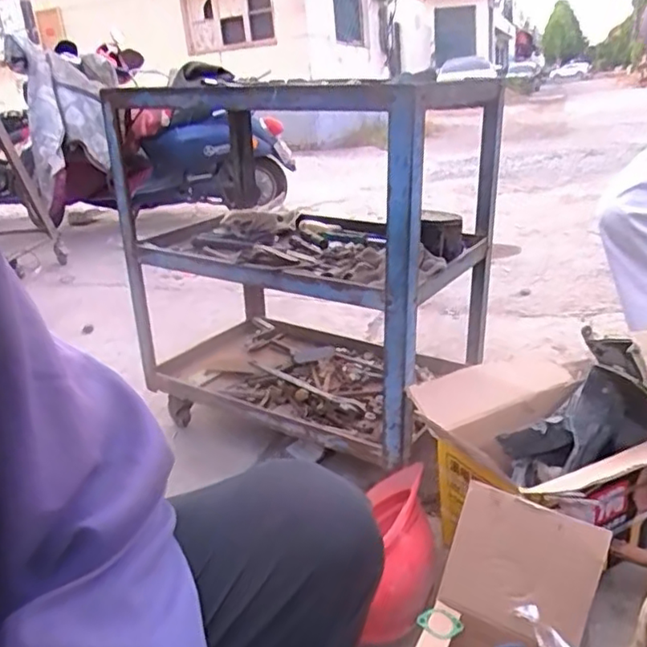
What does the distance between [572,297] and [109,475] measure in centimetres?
170.5

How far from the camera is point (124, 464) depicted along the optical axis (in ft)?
1.217

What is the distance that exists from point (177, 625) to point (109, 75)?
2673 millimetres

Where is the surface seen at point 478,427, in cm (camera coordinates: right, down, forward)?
(24.2, 16.3, 96.0)

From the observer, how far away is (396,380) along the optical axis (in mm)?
971

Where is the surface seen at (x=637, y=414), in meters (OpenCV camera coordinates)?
(0.478, 0.138, 0.932)

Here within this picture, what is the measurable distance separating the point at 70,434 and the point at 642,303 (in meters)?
1.310

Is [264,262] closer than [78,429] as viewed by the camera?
No

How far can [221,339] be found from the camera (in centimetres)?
149.1

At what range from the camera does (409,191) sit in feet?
2.760

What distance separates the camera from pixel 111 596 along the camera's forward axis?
348 millimetres

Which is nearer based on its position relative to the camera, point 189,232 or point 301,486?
point 301,486

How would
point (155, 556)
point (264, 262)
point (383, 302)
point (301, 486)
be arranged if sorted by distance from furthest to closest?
point (264, 262)
point (383, 302)
point (301, 486)
point (155, 556)

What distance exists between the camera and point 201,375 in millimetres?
1350

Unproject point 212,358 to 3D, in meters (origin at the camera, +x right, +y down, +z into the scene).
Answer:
(-0.255, 0.080, 1.406)

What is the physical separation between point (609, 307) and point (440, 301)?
0.473 meters

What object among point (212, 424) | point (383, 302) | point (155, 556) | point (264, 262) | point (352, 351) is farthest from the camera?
point (352, 351)

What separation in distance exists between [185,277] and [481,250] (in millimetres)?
1310

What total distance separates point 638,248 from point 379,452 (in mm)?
716

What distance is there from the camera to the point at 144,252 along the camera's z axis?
1175 millimetres

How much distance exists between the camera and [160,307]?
6.242 feet

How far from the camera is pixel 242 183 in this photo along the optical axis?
146.0cm
